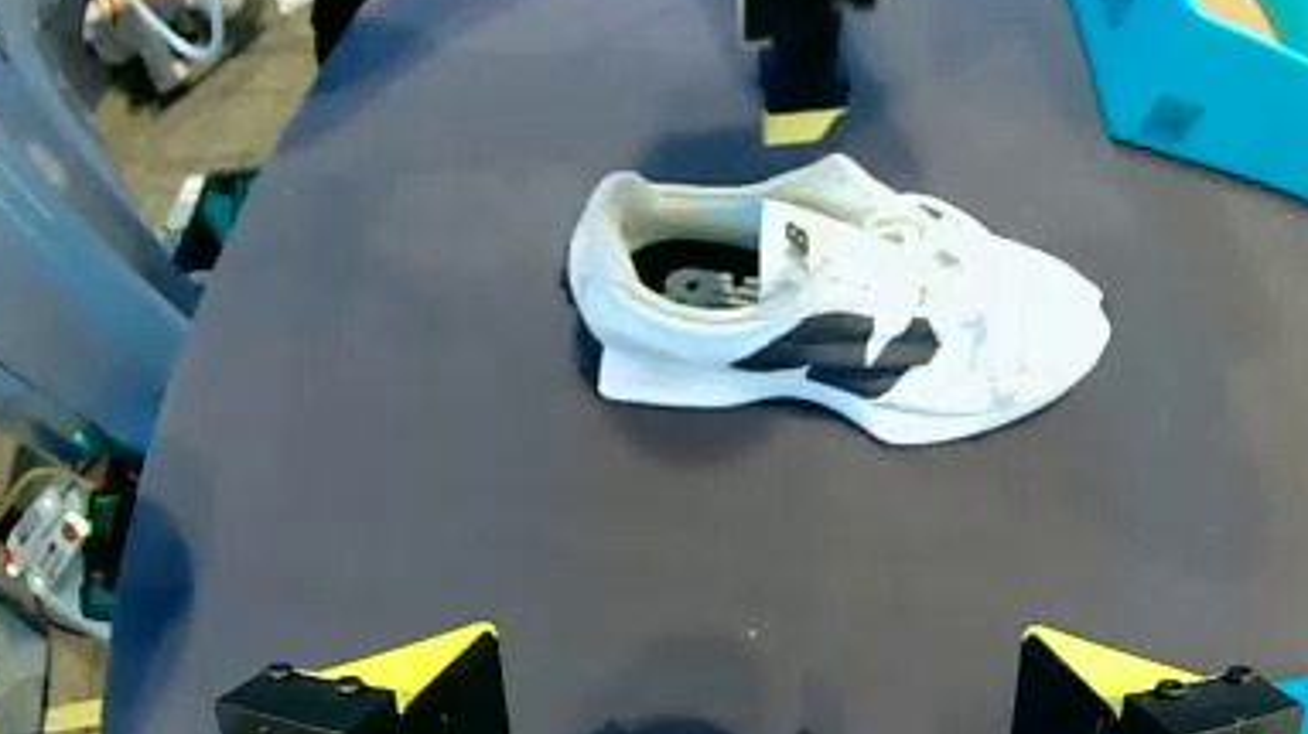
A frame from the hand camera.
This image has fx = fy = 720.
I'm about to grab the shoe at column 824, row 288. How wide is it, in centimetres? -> About 12.1 centimetres.
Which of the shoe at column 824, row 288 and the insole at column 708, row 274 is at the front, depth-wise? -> The shoe, by the look of it.
